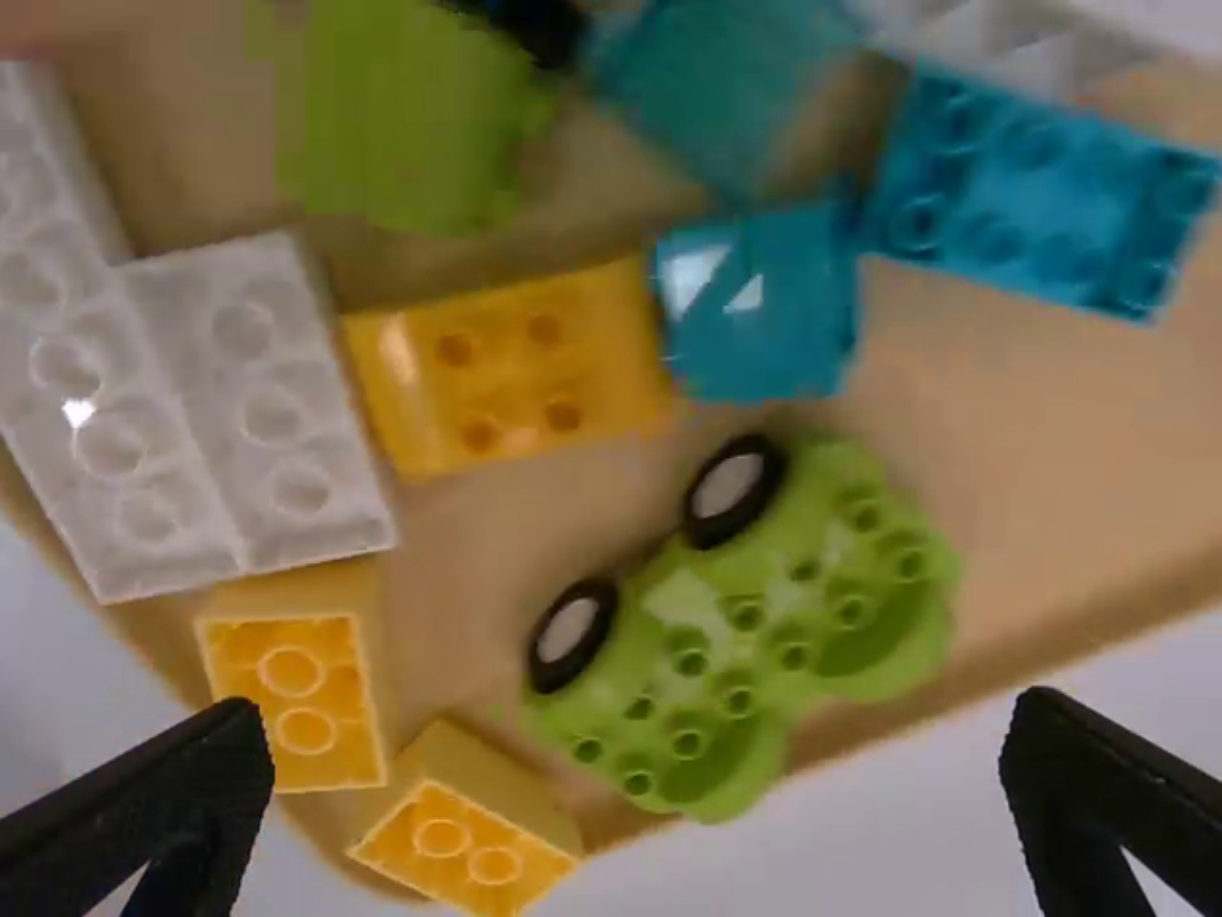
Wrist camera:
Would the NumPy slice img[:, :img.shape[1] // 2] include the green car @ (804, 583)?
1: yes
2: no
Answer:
2: no
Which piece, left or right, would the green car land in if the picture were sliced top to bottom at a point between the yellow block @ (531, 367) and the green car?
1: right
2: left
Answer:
1: right
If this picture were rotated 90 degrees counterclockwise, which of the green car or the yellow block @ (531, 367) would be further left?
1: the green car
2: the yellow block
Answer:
2: the yellow block
